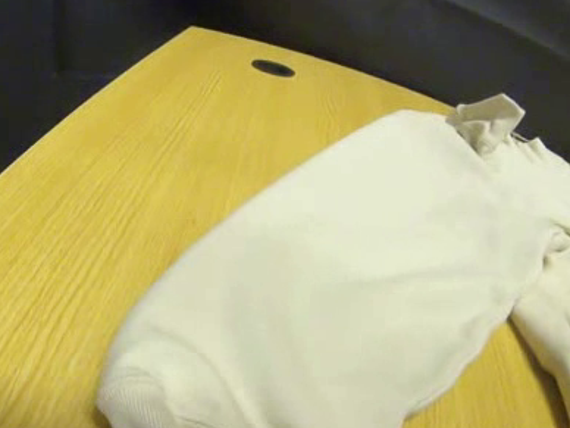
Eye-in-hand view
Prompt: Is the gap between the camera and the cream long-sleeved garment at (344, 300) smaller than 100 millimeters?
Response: No.

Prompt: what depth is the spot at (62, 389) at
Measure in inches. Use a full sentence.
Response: In this image, the depth of the spot at (62, 389) is roughly 5.6 inches.

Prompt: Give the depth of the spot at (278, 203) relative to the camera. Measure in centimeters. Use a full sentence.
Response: Measured from the camera, the spot at (278, 203) is 24.5 centimeters away.

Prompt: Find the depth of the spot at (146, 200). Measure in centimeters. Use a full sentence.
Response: The estimated depth of the spot at (146, 200) from the camera is 24.5 centimeters.

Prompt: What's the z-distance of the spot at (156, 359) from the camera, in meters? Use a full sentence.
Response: The camera sees the spot at (156, 359) at a depth of 0.151 meters.

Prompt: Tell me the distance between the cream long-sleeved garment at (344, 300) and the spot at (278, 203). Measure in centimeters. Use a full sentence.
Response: The distance of the cream long-sleeved garment at (344, 300) from the spot at (278, 203) is about 7.0 centimeters.

